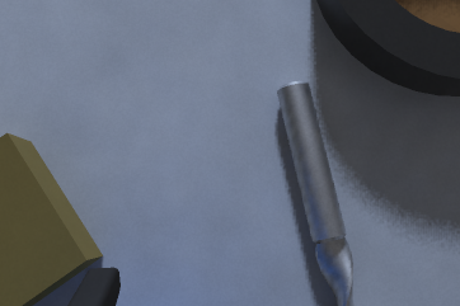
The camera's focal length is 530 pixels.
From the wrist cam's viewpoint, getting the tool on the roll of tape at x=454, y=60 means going up.
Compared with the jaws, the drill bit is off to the right.
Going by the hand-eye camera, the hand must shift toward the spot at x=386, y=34 up.
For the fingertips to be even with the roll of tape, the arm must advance 8.2 centimetres.
